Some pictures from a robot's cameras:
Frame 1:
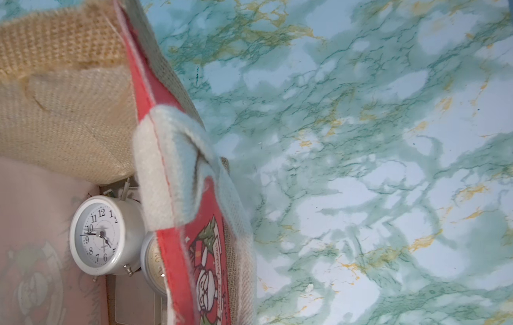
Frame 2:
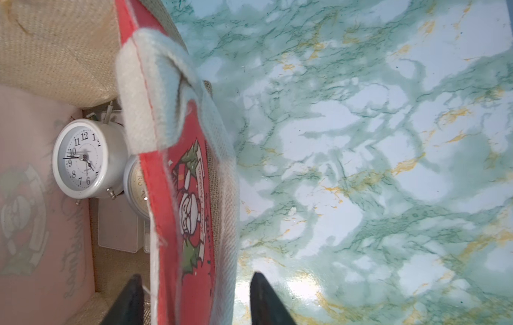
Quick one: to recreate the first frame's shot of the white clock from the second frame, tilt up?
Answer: yes
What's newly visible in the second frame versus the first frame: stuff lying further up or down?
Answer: down
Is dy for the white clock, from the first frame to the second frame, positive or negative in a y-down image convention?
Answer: negative
